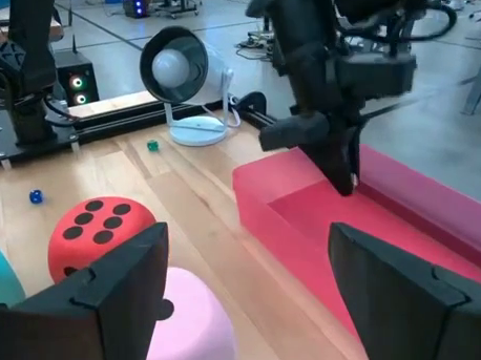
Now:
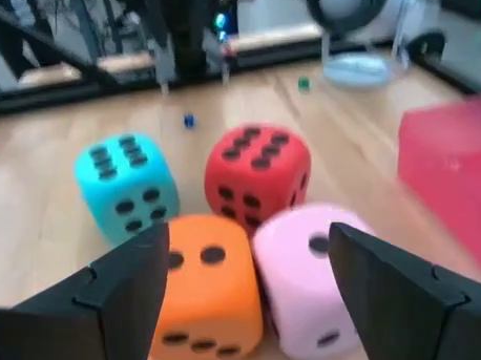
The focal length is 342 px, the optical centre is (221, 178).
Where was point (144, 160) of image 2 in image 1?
out of view
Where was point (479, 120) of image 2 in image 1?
[292, 165]
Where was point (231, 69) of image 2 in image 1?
[80, 138]
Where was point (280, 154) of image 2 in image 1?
[123, 224]
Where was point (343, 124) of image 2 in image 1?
[191, 180]
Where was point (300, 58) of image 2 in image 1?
[149, 120]
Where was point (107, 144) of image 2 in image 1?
out of view
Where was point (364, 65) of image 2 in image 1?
[204, 123]
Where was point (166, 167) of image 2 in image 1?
[2, 256]
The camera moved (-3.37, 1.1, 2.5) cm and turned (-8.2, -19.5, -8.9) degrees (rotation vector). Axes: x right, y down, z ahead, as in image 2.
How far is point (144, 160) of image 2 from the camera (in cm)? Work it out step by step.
In image 1: out of view, so can't triangulate
Depth by eye ≈ 30.7 cm
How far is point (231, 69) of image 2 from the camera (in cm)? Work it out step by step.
In image 1: (80, 138)
Lens distortion: small
With the camera's turn undone = (80, 138) rotated by (8.2, 19.5, 8.9) degrees = (212, 80)
Parallax in x = 212 − 231 = -19 px
Pixels from centre = 212 − 221 = -9 px
Depth = (focal length × move right − pixels from centre × move ahead) / parallax = (342 × (-3.37) − (-9) × 2.5) / (-19) = (-1152.54 − (-22.5)) / (-19) = -1130.04 / (-19) = 59.5 cm
